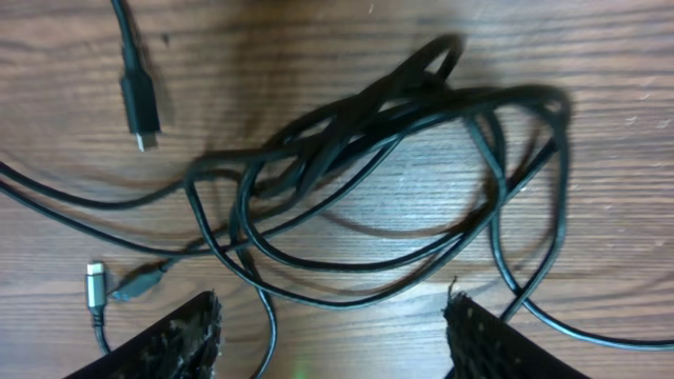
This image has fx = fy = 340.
Say which is more distant from the camera: the spot at 555,120 or the spot at 56,212.
Answer:
The spot at 56,212
Along the viewing direction, how far away is the spot at 159,54?
Answer:
~14.1 cm
Report the point-to-point distance between the spot at 555,120 and the spot at 56,212.
Answer:
~26.8 cm
What's the depth to the spot at 235,287?
Answer:
~22.6 cm
Order the spot at 324,265 and the spot at 431,338 by distance to the camera: which is closest?
Answer:
The spot at 324,265
What's the camera depth reading for the spot at 116,328?
Answer:
~27.2 cm
How far from the spot at 159,54 is the spot at 235,287?
Answer:
~14.8 cm
